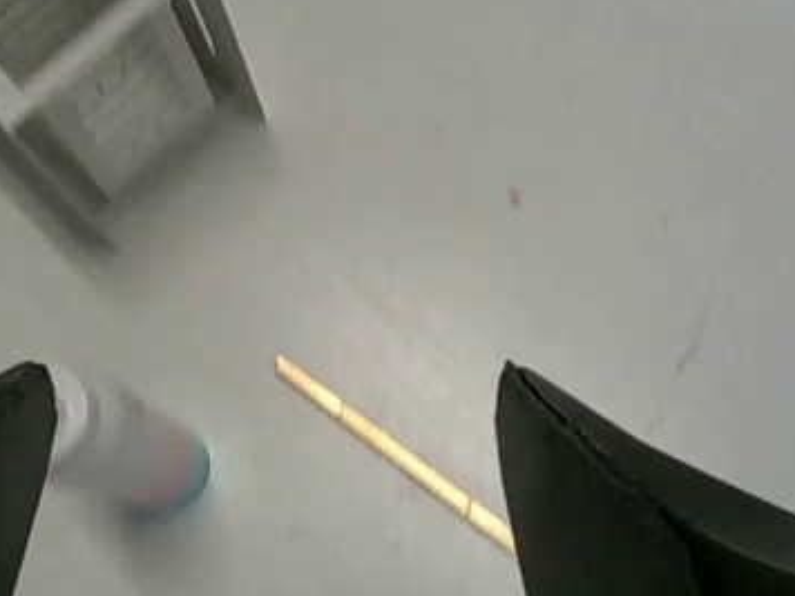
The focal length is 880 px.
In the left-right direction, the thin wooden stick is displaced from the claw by 7.2 cm right.
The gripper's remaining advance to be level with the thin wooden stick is 9.5 cm.
